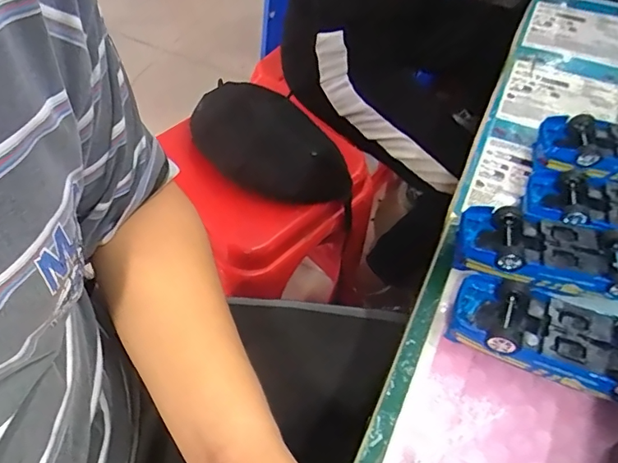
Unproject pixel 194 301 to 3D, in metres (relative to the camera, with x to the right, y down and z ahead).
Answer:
(-0.078, 0.047, 0.319)

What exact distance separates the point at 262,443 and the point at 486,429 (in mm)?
165

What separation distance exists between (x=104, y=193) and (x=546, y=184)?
36.8 centimetres

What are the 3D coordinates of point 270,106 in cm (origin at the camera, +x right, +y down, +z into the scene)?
(-6.3, -18.8, 74.9)

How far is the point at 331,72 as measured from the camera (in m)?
0.920

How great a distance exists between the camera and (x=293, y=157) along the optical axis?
71.0cm

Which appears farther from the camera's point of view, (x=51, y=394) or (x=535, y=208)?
(x=535, y=208)

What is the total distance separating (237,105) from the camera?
2.519ft

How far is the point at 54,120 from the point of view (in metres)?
0.235

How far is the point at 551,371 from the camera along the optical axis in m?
0.352

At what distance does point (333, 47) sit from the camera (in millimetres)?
897

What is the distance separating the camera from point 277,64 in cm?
105.1

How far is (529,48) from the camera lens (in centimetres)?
65.2

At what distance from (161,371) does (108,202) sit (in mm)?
121

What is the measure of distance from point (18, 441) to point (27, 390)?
27 mm

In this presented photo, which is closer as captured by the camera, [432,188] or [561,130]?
[561,130]

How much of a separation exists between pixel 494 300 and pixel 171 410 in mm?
246

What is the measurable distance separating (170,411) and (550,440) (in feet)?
0.820

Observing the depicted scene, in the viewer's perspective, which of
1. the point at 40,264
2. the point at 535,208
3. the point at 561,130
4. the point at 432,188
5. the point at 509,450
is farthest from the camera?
the point at 432,188

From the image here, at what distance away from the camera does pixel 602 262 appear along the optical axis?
41.4cm

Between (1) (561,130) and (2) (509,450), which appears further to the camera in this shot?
(1) (561,130)

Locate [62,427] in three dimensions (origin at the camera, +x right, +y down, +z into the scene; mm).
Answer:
(-147, 117, 269)

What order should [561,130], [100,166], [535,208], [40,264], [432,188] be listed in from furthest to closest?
[432,188] → [561,130] → [535,208] → [100,166] → [40,264]
